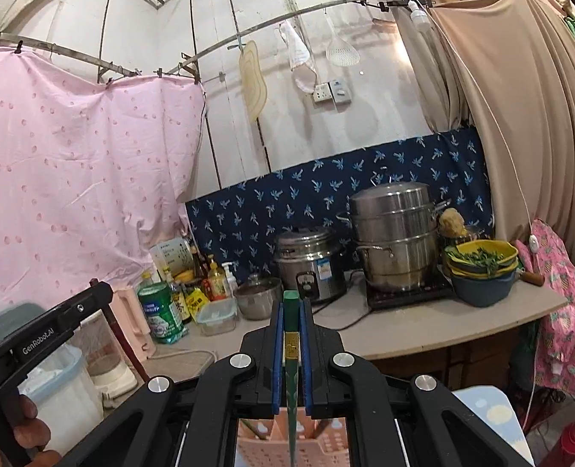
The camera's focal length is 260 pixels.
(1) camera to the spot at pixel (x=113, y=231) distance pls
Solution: 84.0 cm
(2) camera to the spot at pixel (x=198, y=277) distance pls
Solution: 112.8 cm
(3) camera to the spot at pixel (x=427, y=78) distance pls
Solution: 92.5 cm
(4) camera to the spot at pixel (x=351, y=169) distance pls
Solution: 106.7 cm
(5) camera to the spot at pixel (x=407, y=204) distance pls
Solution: 69.7 cm
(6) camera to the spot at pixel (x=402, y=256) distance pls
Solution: 72.4 cm
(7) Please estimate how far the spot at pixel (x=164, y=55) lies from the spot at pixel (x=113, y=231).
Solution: 121.3 cm
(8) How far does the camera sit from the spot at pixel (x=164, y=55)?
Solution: 127.0 cm
